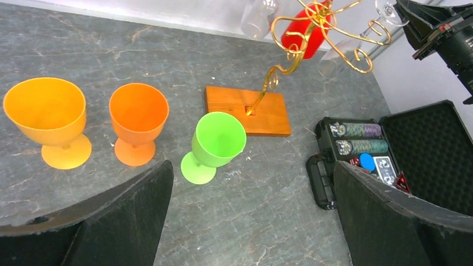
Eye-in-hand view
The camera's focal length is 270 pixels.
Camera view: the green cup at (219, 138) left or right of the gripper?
Left.

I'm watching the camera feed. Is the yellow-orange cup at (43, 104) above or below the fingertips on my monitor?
Above.

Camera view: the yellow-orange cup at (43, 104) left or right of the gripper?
Left.

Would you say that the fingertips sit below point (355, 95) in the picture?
Yes.

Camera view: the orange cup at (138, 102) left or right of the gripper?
Left.

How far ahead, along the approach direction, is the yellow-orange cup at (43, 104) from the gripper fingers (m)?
0.204 m.

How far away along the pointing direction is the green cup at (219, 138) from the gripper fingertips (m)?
0.225 m.

